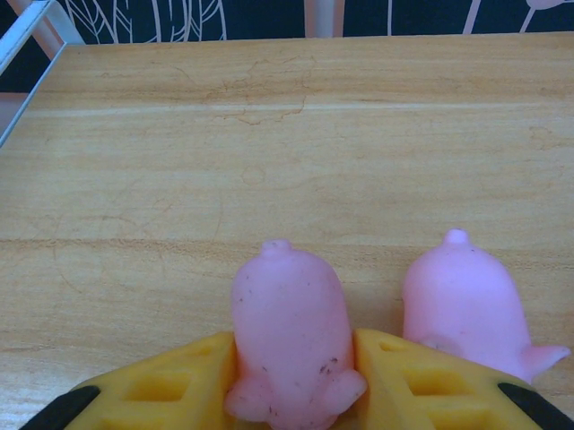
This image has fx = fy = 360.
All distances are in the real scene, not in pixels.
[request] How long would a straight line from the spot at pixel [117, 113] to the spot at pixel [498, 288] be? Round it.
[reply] 0.17 m
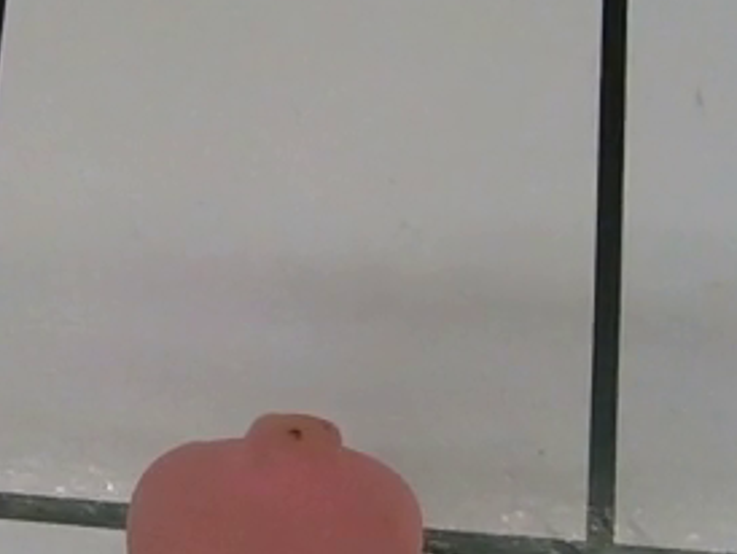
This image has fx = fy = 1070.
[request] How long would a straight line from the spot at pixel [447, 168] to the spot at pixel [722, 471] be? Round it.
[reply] 0.06 m
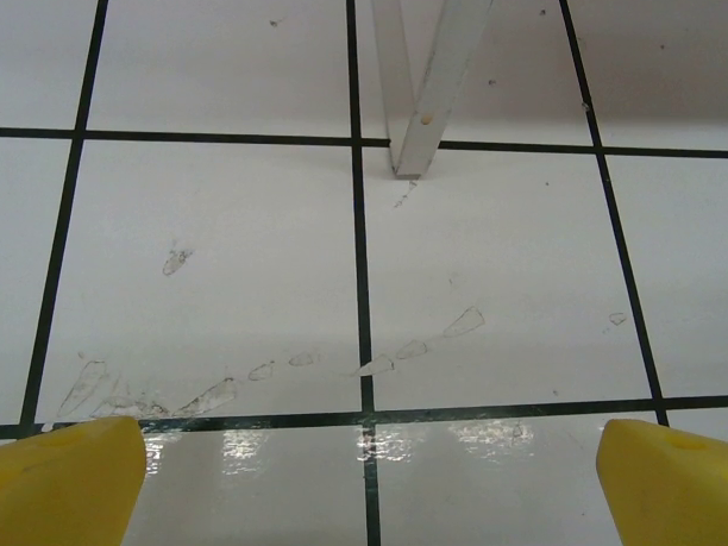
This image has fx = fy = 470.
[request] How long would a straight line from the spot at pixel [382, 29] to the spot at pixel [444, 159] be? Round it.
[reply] 0.07 m
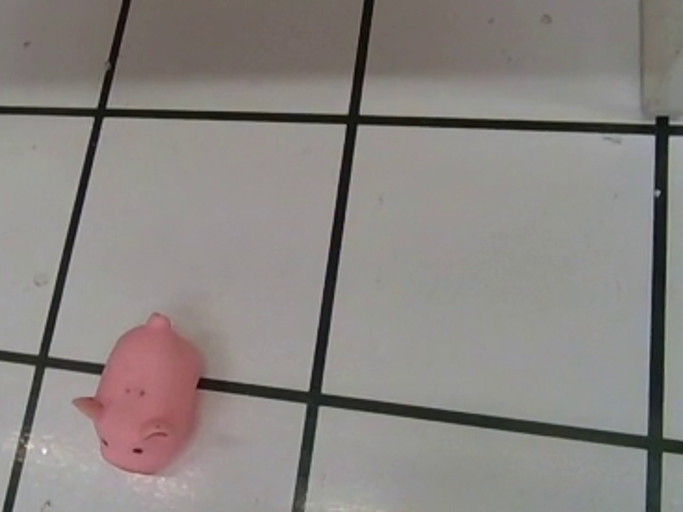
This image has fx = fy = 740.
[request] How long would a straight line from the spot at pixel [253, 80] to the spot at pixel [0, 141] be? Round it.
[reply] 0.11 m
